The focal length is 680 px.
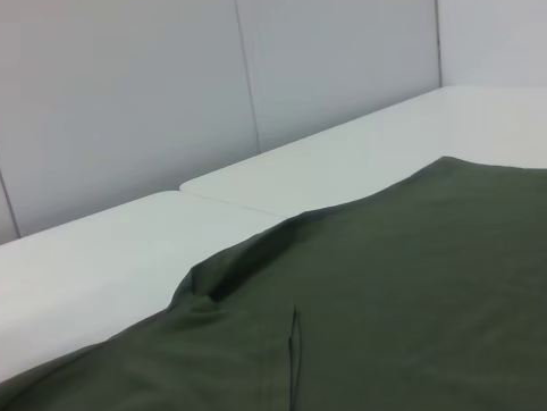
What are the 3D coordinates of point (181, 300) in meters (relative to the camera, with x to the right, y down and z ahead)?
(-0.077, 0.079, 0.567)

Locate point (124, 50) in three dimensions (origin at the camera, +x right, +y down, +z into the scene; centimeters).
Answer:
(-20.7, -21.5, 95.6)

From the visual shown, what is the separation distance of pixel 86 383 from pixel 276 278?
0.637 feet

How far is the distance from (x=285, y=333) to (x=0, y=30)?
0.590 metres

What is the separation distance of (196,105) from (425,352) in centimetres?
67.0

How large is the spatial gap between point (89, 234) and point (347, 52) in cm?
56.9

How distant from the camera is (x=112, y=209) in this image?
0.929 metres

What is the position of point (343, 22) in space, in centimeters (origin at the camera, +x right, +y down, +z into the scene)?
(11.5, -30.3, 115.7)

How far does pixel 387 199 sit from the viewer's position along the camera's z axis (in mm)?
764

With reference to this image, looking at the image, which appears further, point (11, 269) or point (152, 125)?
point (152, 125)

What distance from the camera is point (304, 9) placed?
3.645ft

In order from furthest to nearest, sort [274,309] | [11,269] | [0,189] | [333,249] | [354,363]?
1. [0,189]
2. [11,269]
3. [333,249]
4. [274,309]
5. [354,363]

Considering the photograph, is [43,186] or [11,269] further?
[43,186]

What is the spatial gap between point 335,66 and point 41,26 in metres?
0.490

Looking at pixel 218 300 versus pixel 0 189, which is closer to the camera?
pixel 218 300

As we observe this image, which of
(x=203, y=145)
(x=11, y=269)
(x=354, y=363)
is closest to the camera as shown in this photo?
(x=354, y=363)

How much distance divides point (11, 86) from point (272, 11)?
16.39 inches

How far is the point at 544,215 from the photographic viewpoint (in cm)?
64.3

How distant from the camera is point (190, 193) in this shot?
3.071ft

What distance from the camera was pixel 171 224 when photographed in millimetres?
822

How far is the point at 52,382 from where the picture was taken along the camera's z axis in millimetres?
479

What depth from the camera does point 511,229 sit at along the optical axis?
2.049ft

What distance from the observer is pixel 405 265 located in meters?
0.589
